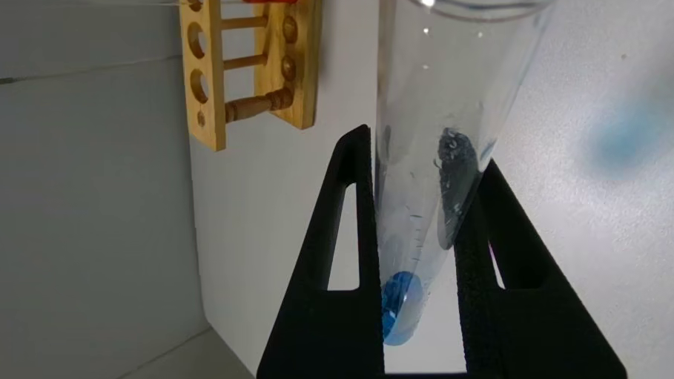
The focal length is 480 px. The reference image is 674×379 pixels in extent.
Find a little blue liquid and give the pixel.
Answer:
(400, 307)

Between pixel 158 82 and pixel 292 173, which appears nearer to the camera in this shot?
pixel 292 173

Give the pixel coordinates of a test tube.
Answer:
(463, 43)

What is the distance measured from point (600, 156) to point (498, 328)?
0.593 ft

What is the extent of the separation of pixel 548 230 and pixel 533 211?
1.2 cm

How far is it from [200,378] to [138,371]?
12.3cm

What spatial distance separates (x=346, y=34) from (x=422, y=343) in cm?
23.4

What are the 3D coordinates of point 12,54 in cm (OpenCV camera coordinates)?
(-28.2, -11.8, 42.7)

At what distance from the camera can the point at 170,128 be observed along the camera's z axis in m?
0.564

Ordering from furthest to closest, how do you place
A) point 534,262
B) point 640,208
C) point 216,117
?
point 216,117 > point 640,208 > point 534,262

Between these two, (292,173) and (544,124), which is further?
(292,173)

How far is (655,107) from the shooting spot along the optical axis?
19.4cm

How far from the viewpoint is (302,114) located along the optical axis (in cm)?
36.8

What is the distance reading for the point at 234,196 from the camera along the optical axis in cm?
53.2

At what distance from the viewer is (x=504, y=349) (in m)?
0.071

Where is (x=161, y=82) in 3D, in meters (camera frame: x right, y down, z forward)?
(-0.191, -0.117, 0.529)

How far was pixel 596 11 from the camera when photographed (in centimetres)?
20.0

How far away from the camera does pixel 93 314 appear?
60.1 cm

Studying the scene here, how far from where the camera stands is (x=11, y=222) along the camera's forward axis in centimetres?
49.2
